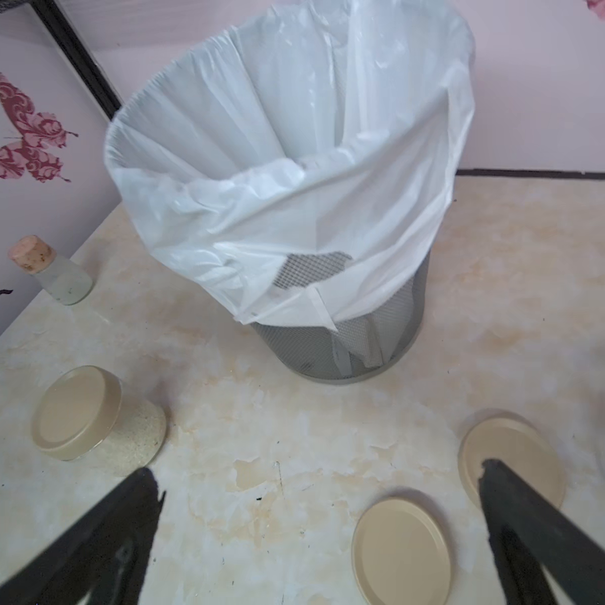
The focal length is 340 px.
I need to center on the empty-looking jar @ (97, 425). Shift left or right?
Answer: left
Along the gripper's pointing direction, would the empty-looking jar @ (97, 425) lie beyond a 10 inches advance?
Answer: No.
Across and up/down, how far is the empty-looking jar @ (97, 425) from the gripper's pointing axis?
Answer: Left 8.4 inches, down 6.4 inches.
